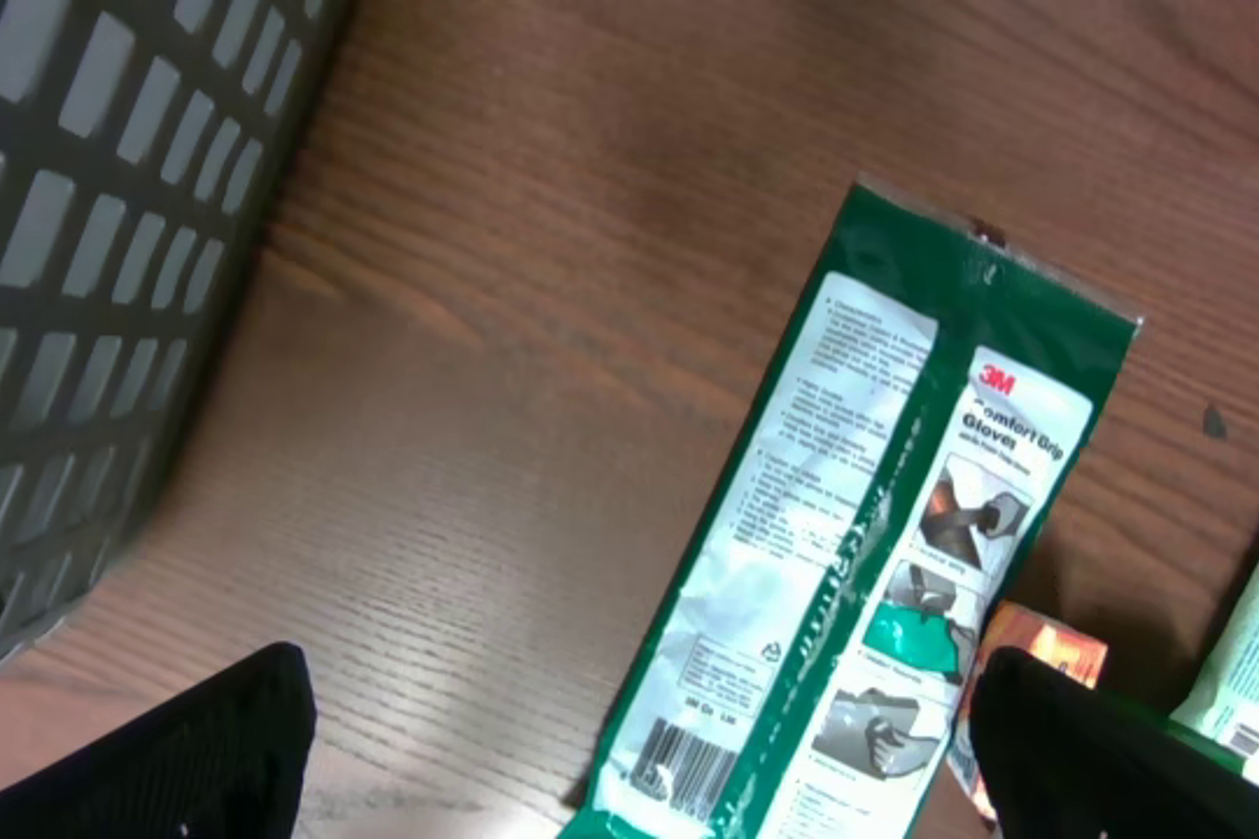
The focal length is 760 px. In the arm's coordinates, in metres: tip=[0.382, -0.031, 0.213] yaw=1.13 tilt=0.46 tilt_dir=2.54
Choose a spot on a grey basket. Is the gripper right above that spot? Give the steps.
Grey basket: at (96, 117)
Going straight down, the gripper lands at: (590, 498)
Error right in the picture: about -0.115 m
Error up in the picture: about 0.099 m
Picture right, in the arm's axes = (cos(yaw), sin(yaw)) = (cos(1.13), sin(1.13)) = (0.427, 0.904)
Picture up, in the arm's axes = (-sin(yaw), cos(yaw)) = (-0.904, 0.427)
Move = error right * picture right + error up * picture up = -0.115 * (0.427, 0.904) + 0.099 * (-0.904, 0.427) = (-0.139, -0.062) m
Goal = tip + move = (0.382, -0.031) + (-0.139, -0.062) = (0.243, -0.093) m
Length of the move = sqrt((-0.139)^2 + (-0.062)^2) = 0.152 m
Lined up (within 0.02 m)? 0.152 >= 0.02, so no
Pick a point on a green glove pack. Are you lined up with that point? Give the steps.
Green glove pack: at (950, 353)
Going straight down, the gripper lands at: (590, 498)
Error right in the picture: about 0.147 m
Error up in the picture: about 0.062 m
Picture right, in the arm's axes = (cos(yaw), sin(yaw)) = (cos(1.13), sin(1.13)) = (0.427, 0.904)
Picture up, in the arm's axes = (-sin(yaw), cos(yaw)) = (-0.904, 0.427)
Move = error right * picture right + error up * picture up = 0.147 * (0.427, 0.904) + 0.062 * (-0.904, 0.427) = (0.007, 0.159) m
Goal = tip + move = (0.382, -0.031) + (0.007, 0.159) = (0.389, 0.128) m
Length of the move = sqrt(0.007^2 + 0.159^2) = 0.159 m
Lined up (within 0.02 m)? 0.159 >= 0.02, so no
